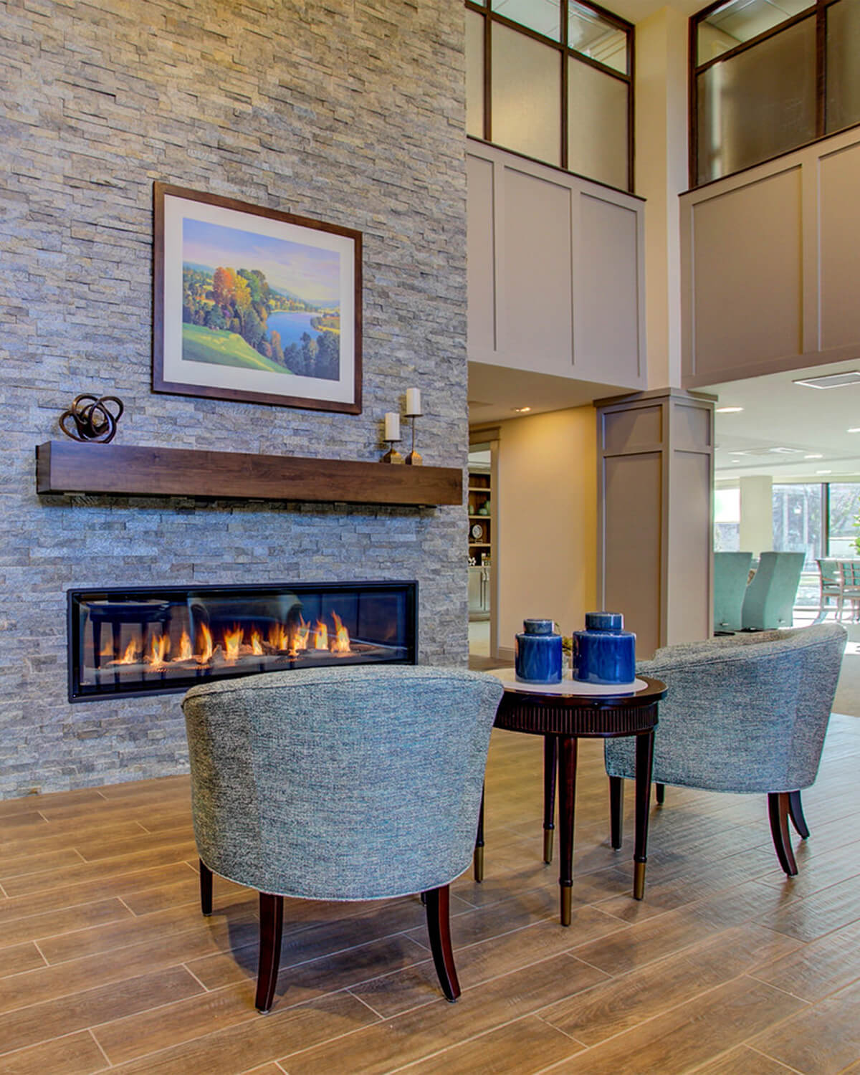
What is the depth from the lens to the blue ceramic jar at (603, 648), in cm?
238.1
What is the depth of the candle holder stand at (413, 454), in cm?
427.0
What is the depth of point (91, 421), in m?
3.420
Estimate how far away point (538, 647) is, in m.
2.396
